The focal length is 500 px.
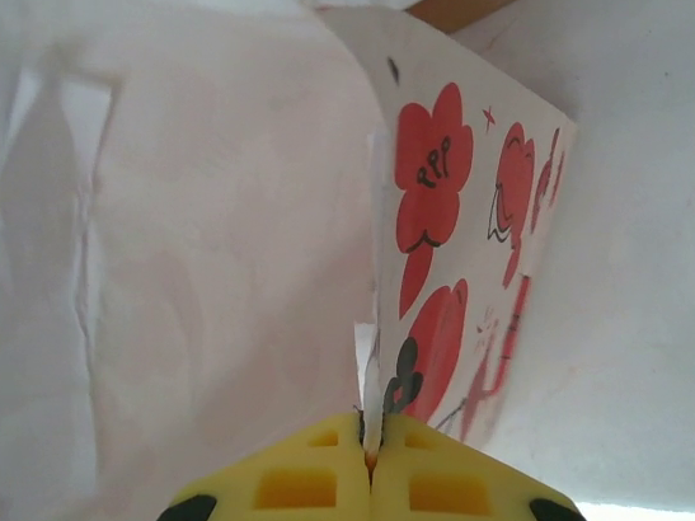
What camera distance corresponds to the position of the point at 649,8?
273 millimetres

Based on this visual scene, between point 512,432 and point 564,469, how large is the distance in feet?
0.123

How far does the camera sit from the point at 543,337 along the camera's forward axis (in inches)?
12.28

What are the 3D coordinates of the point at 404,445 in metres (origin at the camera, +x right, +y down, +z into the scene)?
(0.009, 0.030, 0.079)

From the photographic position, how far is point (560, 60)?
29.8 centimetres

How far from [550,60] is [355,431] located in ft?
0.961

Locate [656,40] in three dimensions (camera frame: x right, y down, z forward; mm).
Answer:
(173, -124, 272)

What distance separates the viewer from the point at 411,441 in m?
0.080

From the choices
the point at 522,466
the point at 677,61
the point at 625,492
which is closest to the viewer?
the point at 677,61

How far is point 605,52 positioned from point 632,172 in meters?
0.072

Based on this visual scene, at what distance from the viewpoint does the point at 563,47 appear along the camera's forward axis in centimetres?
29.7

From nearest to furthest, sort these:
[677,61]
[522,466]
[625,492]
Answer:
[677,61], [625,492], [522,466]

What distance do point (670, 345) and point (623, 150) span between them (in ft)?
0.377

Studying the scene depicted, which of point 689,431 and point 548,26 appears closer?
point 689,431

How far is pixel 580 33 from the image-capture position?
0.292 meters

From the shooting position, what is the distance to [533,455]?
1.046 feet

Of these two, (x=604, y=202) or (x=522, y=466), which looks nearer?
(x=604, y=202)

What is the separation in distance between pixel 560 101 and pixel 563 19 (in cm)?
4.8

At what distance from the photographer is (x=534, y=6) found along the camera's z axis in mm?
304

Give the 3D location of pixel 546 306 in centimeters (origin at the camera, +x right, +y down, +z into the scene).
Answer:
(12.6, 2.9, 31.0)

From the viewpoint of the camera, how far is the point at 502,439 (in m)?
0.329

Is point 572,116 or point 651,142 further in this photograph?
point 572,116
